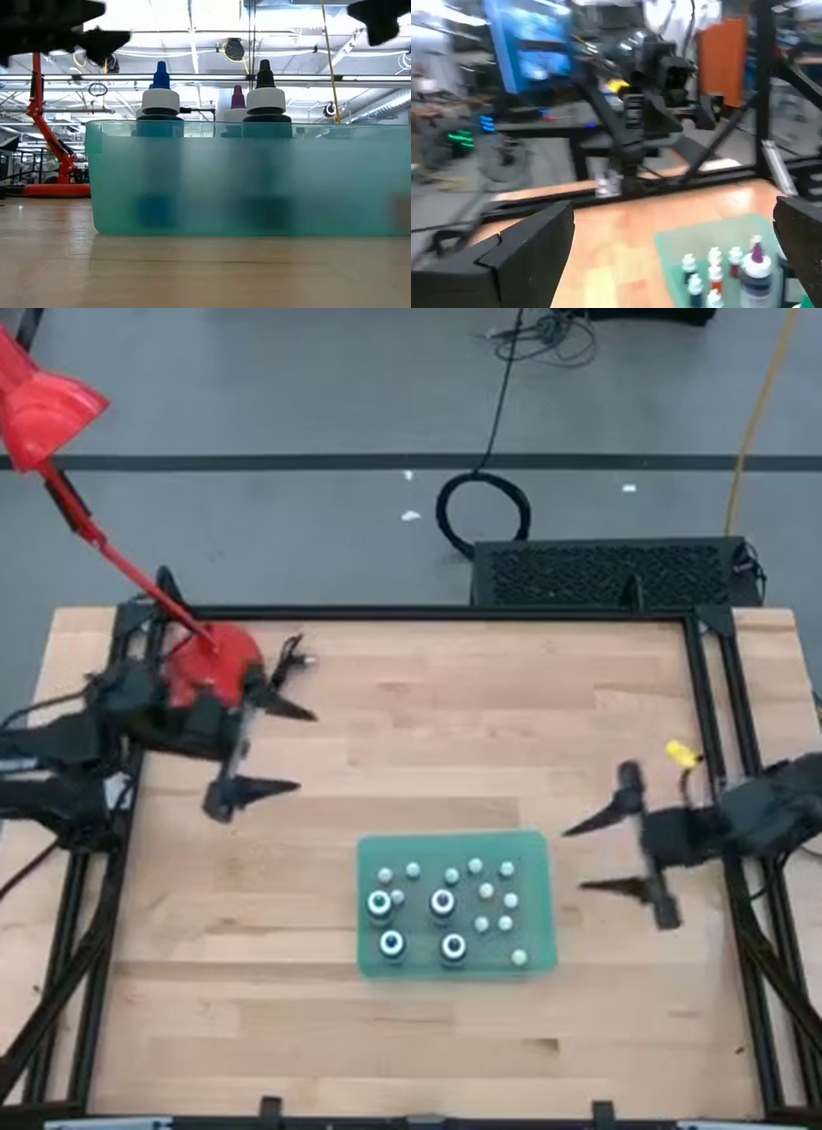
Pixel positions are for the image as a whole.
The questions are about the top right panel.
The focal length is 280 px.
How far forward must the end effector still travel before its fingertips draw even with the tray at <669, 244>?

About 31.4 centimetres.

